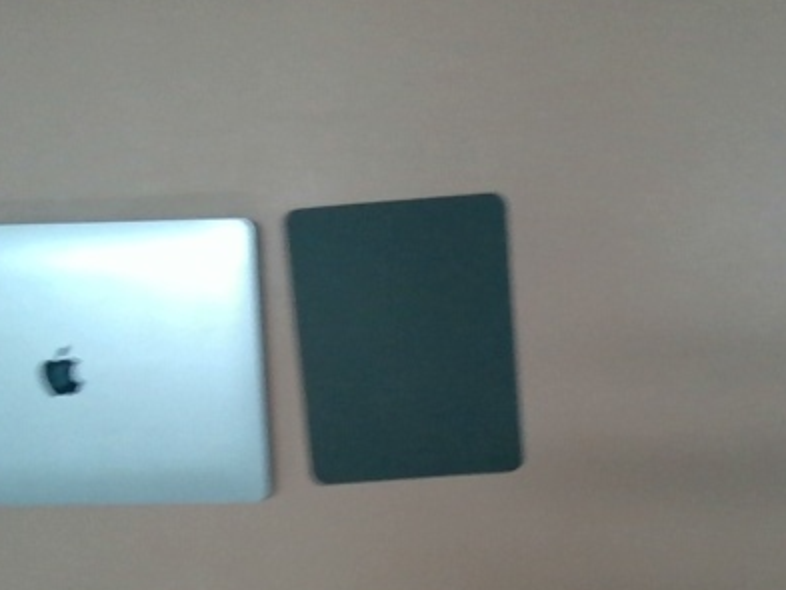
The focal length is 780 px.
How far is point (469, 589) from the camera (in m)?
0.613
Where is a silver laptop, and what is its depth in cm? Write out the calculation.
Position in the image: (45, 363)
Opposite edges: (52, 225), (59, 503)
Size in the image = sqrt((59 - 52)^2 + (503 - 225)^2) = 278 px
True size: about 21.1 cm
Distance from the camera = focal length * true size / size in the image = 780 * 21.1 / 278 = 59.2 cm
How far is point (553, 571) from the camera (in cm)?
61.0
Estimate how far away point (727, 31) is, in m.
0.547
